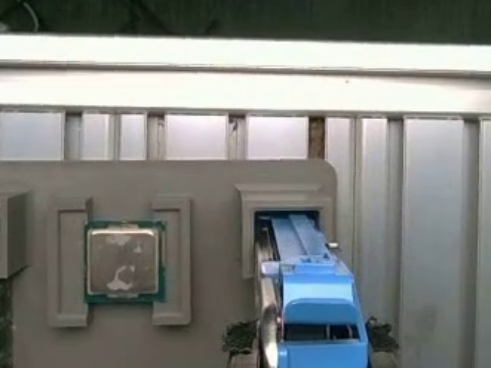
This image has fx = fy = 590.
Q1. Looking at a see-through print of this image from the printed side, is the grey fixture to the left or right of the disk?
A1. left

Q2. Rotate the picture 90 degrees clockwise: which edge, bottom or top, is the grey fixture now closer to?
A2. top

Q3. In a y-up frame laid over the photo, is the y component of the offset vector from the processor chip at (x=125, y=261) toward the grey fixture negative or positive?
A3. positive

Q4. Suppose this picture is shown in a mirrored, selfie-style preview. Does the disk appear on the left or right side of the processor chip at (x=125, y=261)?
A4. left

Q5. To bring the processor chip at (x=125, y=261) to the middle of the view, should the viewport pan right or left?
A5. left

